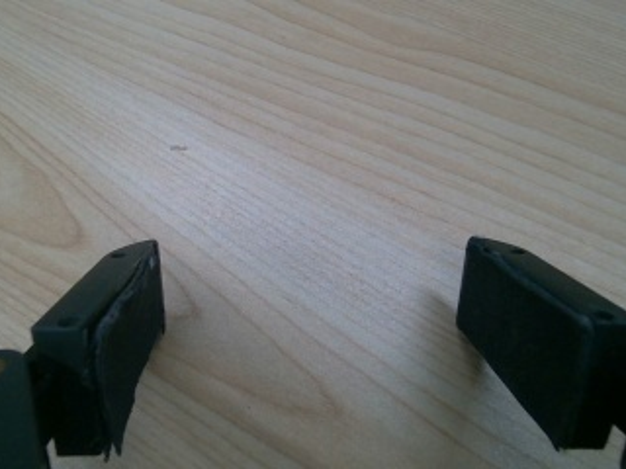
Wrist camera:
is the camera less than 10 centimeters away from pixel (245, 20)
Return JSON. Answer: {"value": false}
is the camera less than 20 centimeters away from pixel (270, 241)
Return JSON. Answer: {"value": true}
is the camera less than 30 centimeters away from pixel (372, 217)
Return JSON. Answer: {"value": true}
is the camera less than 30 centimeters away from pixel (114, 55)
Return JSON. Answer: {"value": true}
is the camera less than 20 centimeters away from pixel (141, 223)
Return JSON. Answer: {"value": true}
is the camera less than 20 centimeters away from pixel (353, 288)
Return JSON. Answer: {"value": true}
